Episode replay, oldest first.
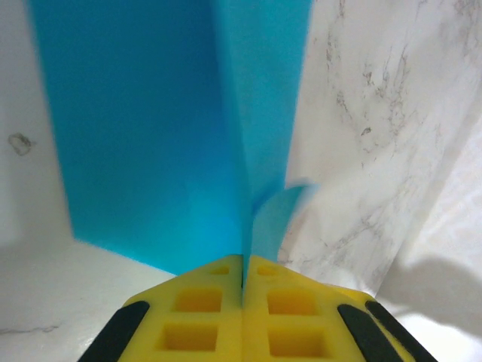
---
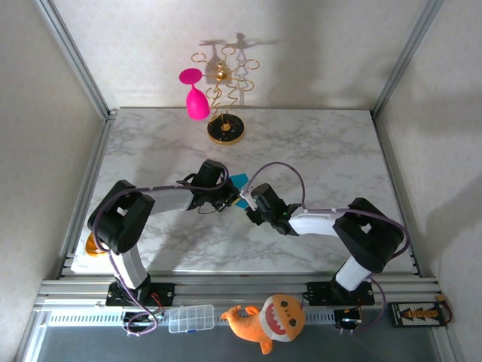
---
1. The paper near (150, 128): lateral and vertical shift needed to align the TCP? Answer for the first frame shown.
Left by 1.1 in, then up by 1.7 in
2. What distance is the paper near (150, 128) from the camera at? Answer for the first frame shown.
Approx. 3.3 in
